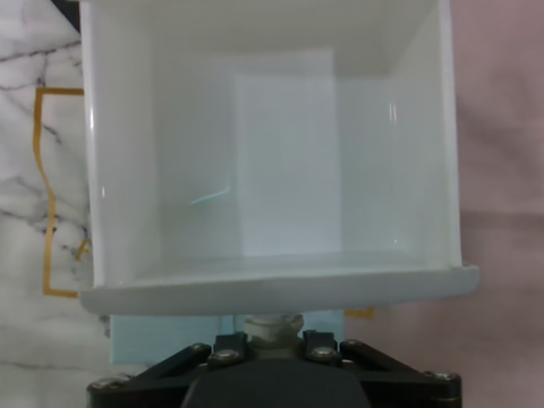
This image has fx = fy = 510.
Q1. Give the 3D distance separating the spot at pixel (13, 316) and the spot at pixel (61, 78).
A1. about 189 mm

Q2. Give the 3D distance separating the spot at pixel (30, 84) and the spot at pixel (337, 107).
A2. about 247 mm

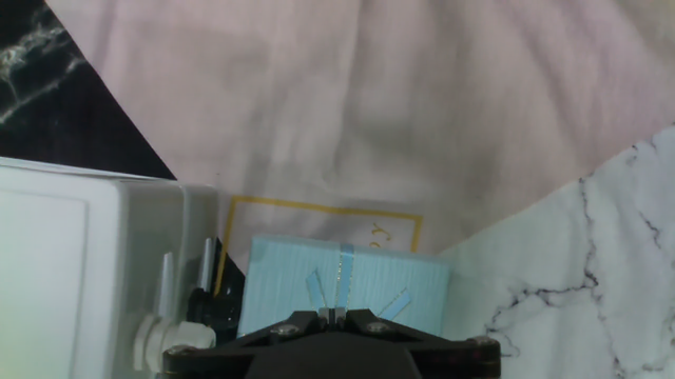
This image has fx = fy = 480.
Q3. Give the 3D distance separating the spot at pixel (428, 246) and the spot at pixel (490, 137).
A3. about 112 mm

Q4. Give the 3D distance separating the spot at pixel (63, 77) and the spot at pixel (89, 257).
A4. about 264 mm

